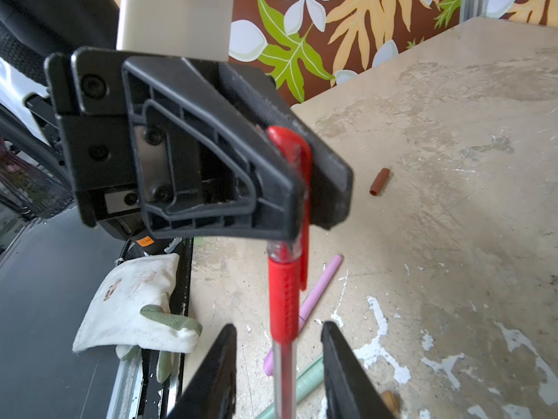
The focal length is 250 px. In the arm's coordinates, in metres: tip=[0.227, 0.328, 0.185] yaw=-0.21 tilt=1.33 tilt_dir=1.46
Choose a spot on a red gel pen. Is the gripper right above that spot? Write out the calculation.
Red gel pen: at (282, 300)
Going straight down, the gripper lands: below the image
Offset right in the image ≈ 0.012 m
Offset up in the image ≈ -0.003 m
Image right, in the arm's axes = (cos(yaw), sin(yaw)) = (cos(-0.21), sin(-0.21)) = (0.978, -0.208)
Image up, in the arm's axes = (-sin(yaw), cos(yaw)) = (0.208, 0.978)
Move = offset right × image right + offset up × image up = 0.012 × (0.978, -0.208) + (-0.003) × (0.208, 0.978) = (0.011, -0.005) m
Target = tip + move = (0.227, 0.328) + (0.011, -0.005) = (0.238, 0.323) m
Length of the move = √(0.011² + (-0.005)²) = 0.012 m
Lined up (within 0.02 m)? 0.012 < 0.02, so yes
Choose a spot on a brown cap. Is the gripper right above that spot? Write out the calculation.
Brown cap: at (380, 181)
Going straight down, the gripper lands: below the image
Offset right in the image ≈ 0.092 m
Offset up in the image ≈ 0.232 m
Image right, in the arm's axes = (cos(yaw), sin(yaw)) = (cos(-0.21), sin(-0.21)) = (0.978, -0.208)
Image up, in the arm's axes = (-sin(yaw), cos(yaw)) = (0.208, 0.978)
Move = offset right × image right + offset up × image up = 0.092 × (0.978, -0.208) + 0.232 × (0.208, 0.978) = (0.138, 0.208) m
Target = tip + move = (0.227, 0.328) + (0.138, 0.208) = (0.365, 0.536) m
Length of the move = √(0.138² + 0.208²) = 0.250 m
Lined up (within 0.02 m)? 0.250 ≥ 0.02, so no
